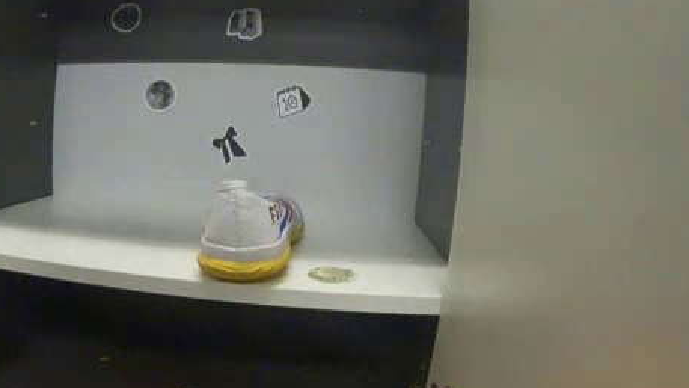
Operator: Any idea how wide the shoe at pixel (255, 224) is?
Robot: 65 millimetres.
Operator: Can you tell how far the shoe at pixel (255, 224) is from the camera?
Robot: 335 millimetres.
